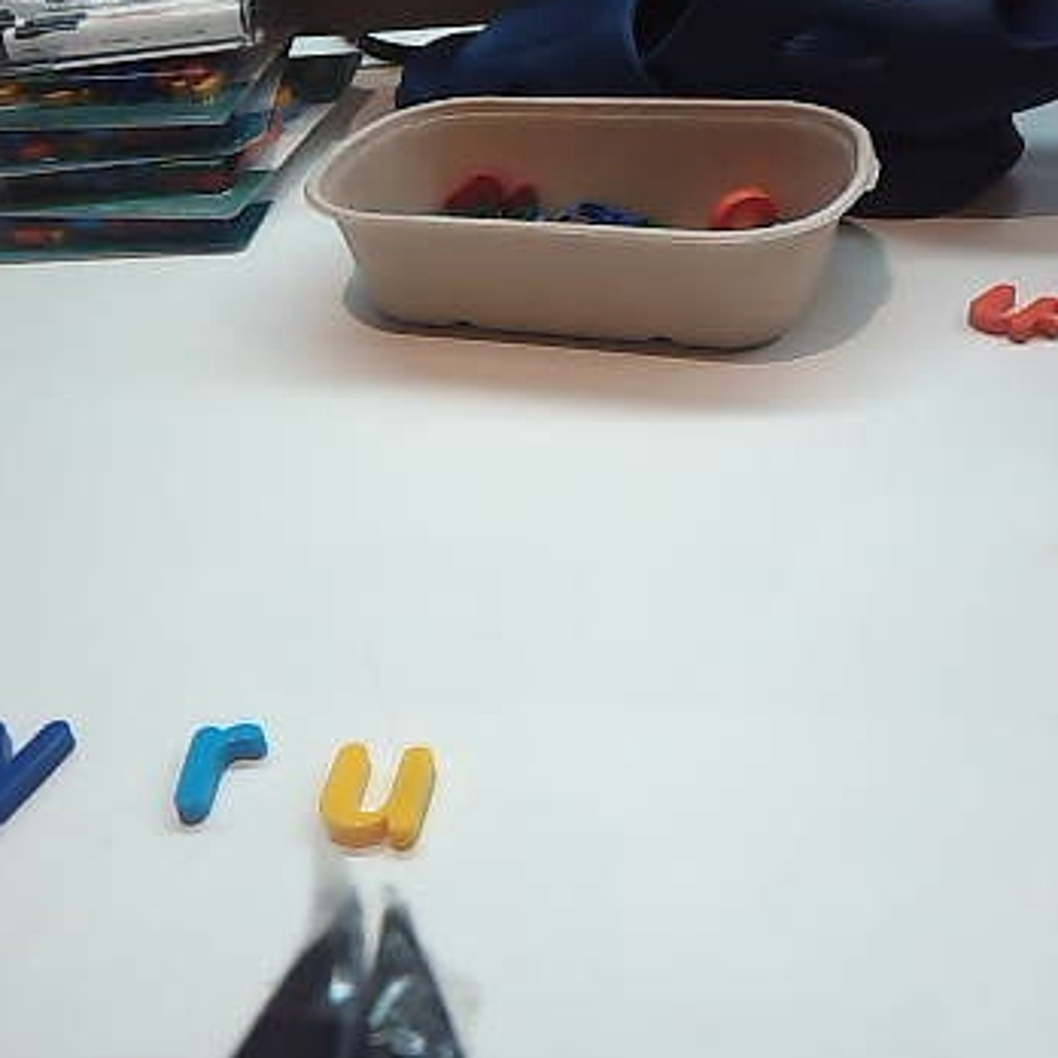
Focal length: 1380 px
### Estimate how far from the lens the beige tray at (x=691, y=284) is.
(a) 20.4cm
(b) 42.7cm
b

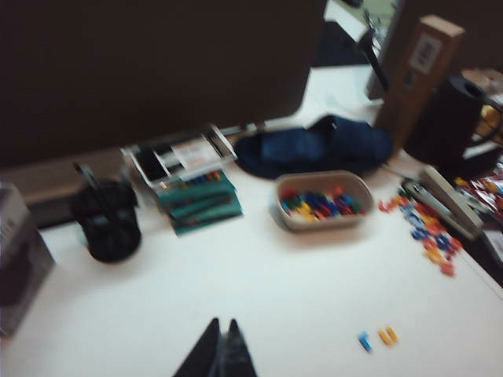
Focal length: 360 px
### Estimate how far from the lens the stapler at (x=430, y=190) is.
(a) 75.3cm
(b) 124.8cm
a

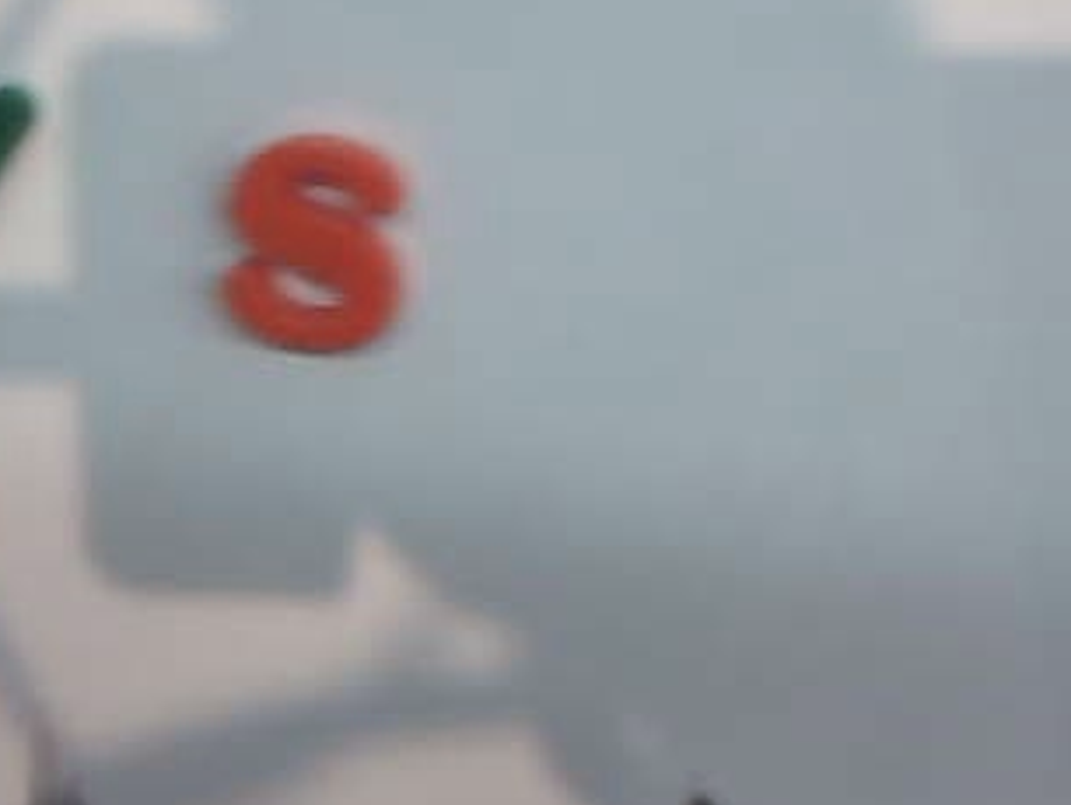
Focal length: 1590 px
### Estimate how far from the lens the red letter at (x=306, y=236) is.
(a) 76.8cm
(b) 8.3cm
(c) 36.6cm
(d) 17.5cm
d

